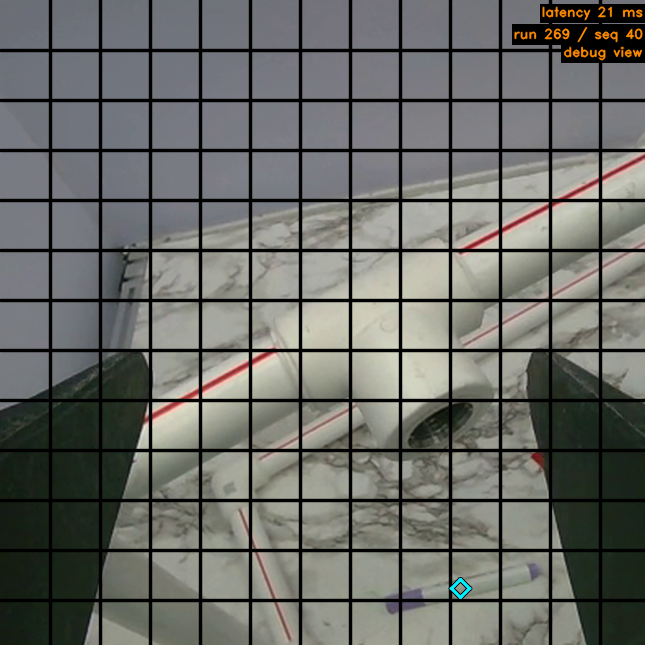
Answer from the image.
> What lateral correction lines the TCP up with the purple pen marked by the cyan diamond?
0.080 metres right, more or less.
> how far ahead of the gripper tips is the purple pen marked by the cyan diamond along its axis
Roughly 0.055 metres.
